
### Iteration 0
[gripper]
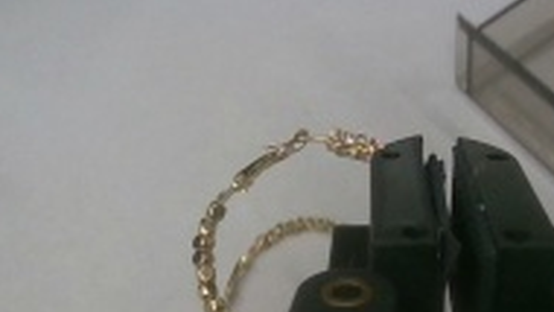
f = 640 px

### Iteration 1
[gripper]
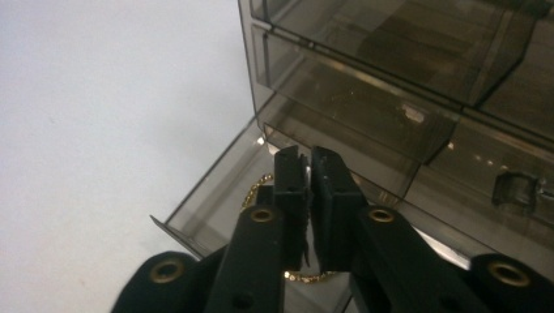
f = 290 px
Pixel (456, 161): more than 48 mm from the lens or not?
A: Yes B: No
A
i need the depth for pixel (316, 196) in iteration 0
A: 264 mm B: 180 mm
B
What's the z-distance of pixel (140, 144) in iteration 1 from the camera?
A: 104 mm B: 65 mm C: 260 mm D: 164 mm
D
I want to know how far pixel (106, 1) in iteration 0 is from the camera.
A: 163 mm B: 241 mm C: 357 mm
B
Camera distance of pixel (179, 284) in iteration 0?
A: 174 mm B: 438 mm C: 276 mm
A
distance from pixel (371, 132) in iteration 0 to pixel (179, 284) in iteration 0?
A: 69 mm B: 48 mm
A
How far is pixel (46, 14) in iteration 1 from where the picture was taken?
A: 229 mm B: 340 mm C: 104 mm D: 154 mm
A
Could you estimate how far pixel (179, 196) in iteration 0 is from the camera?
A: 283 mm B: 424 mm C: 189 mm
C
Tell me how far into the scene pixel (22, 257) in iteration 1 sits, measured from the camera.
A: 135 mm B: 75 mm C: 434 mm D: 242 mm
A
